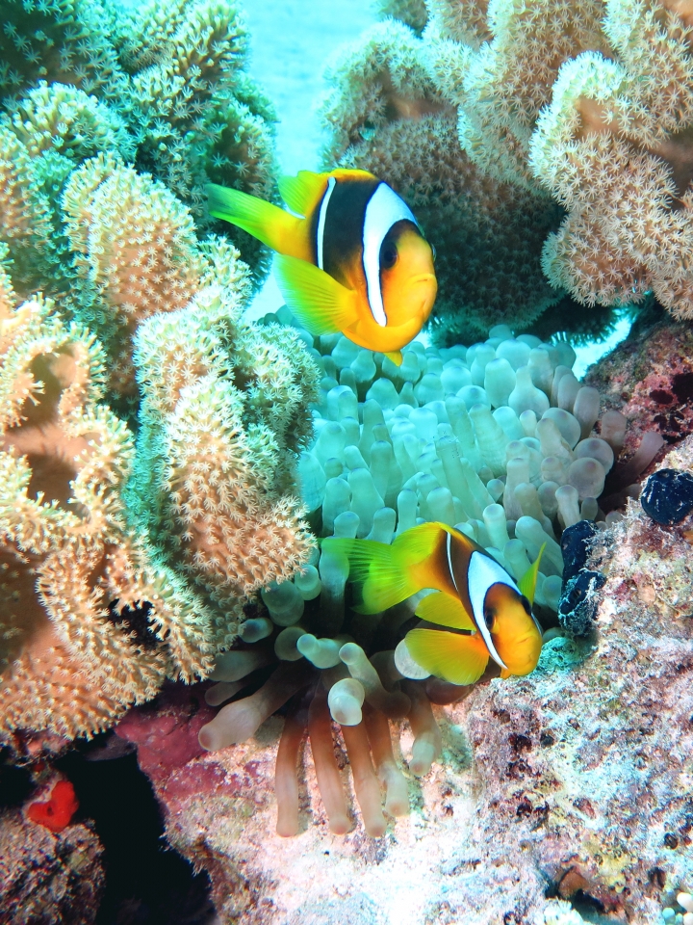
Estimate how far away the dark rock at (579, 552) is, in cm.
47.4
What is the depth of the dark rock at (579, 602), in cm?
45.4
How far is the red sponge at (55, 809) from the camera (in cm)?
49.0
